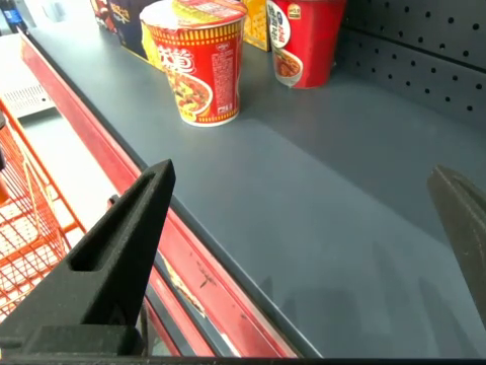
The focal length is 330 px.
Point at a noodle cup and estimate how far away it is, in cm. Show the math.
Pixel: (305, 20)
Edges: (271, 44), (335, 44)
Span in pixels = 335 - 271 = 64 px
Physical span ≈ 7.7 cm
Depth = focal length * physical span / span in pixels = 330 * 7.7 / 64 = 39.7 cm
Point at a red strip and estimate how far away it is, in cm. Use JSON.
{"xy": [239, 320], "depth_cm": 23.0}
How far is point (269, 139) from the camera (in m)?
0.343
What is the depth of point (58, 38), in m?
0.539
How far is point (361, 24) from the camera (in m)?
0.410
